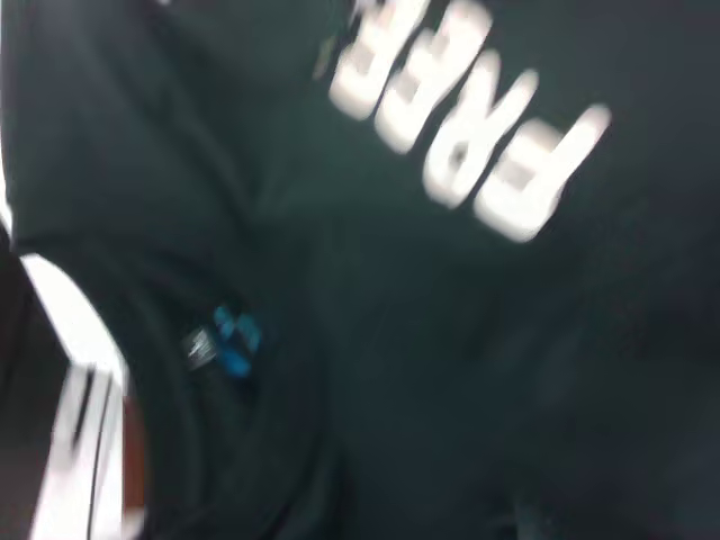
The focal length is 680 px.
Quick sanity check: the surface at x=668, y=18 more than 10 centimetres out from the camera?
Yep.
